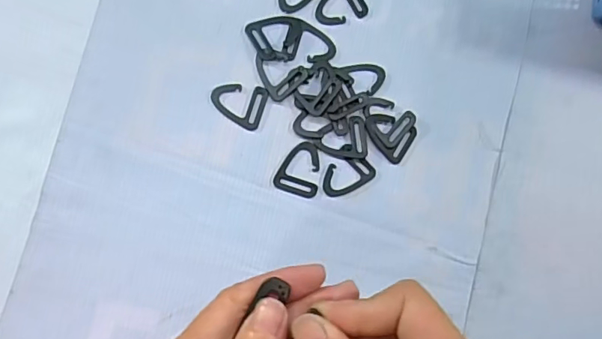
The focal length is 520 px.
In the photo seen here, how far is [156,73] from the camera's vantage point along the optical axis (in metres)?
0.420

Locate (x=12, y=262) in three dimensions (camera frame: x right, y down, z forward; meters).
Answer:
(-0.218, 0.070, 0.390)

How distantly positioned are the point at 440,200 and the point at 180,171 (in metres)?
0.217

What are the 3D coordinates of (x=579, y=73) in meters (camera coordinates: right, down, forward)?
(0.255, -0.088, 0.473)

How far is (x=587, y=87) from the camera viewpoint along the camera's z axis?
18.70 inches

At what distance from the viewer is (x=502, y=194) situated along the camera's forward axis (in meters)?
0.442

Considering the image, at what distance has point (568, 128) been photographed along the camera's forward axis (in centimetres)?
46.5

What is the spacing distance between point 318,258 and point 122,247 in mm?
154

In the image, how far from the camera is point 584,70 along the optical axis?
1.561ft

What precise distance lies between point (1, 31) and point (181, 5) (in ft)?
0.464

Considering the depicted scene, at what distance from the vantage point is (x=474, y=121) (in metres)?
0.445

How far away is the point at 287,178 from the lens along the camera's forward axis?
0.422 metres

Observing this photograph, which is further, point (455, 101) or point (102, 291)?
point (455, 101)

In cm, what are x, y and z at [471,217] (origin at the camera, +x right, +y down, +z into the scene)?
(14.4, 4.0, 43.6)

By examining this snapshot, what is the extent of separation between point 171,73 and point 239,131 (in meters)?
0.074

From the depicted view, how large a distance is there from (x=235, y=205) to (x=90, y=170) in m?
0.116

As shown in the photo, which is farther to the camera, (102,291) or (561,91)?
(561,91)

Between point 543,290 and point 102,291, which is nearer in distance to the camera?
point 102,291

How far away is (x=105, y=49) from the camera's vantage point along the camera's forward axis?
16.43 inches

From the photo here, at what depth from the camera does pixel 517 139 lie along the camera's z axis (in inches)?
17.67

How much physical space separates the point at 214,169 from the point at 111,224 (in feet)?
0.294
